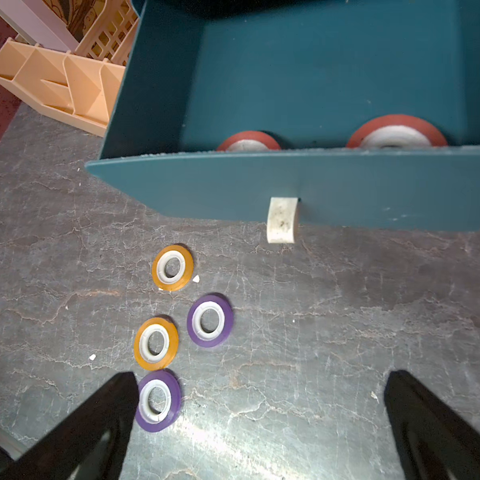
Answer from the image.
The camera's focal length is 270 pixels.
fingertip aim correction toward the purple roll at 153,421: 0.111 metres to the left; 0.206 metres down
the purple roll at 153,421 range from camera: 0.287 metres
